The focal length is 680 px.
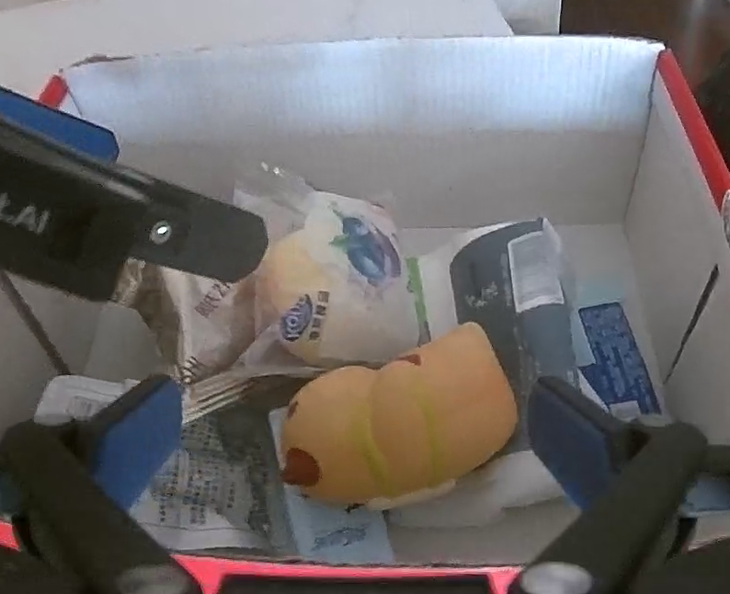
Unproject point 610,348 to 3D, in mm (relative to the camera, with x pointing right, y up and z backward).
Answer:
(105, -24, -281)

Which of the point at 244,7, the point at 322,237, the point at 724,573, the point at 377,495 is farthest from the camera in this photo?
the point at 244,7

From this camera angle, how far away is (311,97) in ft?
0.964

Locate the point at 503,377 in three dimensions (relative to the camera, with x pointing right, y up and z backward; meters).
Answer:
(0.043, -0.025, -0.210)

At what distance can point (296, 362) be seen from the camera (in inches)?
9.40

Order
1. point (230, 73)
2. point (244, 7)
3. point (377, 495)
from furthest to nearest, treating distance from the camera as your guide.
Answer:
point (244, 7) > point (230, 73) > point (377, 495)

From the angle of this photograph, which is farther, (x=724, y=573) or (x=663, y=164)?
(x=663, y=164)

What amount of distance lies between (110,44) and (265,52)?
1.031 ft

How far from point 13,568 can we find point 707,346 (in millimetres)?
234

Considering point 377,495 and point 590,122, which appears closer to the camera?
point 377,495

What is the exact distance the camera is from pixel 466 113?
0.296 meters

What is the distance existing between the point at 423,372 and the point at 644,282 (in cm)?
15.5

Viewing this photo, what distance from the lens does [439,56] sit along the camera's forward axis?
0.903 ft

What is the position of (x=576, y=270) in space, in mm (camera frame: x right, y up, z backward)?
(104, 12, -326)

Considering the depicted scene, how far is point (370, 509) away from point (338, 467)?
3.1 cm

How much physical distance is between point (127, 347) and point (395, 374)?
0.531ft

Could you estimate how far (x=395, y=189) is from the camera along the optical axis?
0.332 meters

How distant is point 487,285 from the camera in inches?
10.13

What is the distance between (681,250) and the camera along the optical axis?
25.3 cm

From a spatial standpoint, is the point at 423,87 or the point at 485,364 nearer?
the point at 485,364

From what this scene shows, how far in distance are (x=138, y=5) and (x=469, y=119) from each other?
40.8 centimetres

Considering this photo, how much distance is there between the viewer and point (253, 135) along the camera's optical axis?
12.20 inches

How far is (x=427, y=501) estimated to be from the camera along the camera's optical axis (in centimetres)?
22.0
